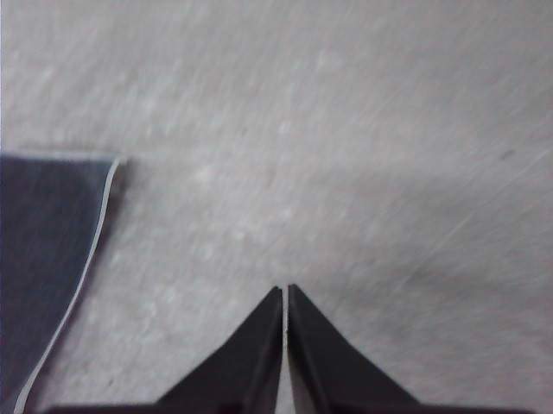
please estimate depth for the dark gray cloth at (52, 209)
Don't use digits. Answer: thirty-eight centimetres
